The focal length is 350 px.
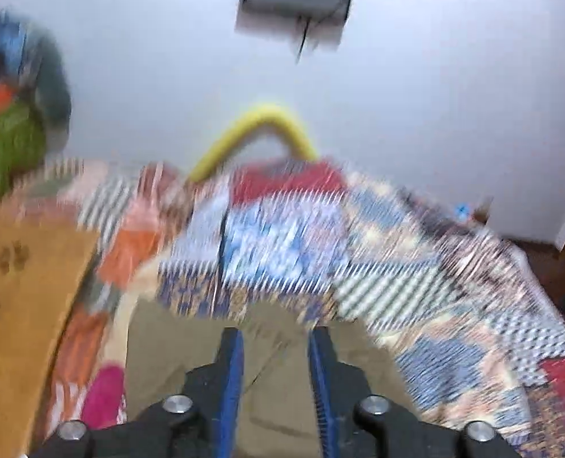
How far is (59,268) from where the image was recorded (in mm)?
509

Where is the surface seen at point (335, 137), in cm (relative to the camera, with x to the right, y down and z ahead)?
(22.5, -39.3, 145.7)

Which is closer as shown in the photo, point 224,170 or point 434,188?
point 224,170

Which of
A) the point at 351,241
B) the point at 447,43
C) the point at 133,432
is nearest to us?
the point at 133,432

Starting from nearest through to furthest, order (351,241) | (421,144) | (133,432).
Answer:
1. (133,432)
2. (351,241)
3. (421,144)

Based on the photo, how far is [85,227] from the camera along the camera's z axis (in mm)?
645

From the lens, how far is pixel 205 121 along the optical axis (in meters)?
1.36

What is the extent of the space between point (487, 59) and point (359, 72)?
650mm

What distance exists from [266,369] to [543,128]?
6.494 ft

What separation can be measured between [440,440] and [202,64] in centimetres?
139.9

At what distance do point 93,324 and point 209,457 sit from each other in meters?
0.55

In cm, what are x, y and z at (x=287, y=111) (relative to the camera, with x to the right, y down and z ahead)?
(2.3, -47.8, 137.7)

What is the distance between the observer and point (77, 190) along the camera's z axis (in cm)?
75.6

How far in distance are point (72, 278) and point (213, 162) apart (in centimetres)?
101.6

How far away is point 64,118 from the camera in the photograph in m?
1.21

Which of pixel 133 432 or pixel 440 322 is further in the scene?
pixel 440 322

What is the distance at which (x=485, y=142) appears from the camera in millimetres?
1517

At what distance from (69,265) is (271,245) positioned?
35.1 centimetres

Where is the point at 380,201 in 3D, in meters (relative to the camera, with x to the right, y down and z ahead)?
(0.205, -0.059, 0.711)

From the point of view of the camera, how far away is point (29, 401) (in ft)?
0.99

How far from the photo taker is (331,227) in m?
0.61

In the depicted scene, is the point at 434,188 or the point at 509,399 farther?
the point at 434,188

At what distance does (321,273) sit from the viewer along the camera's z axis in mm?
550
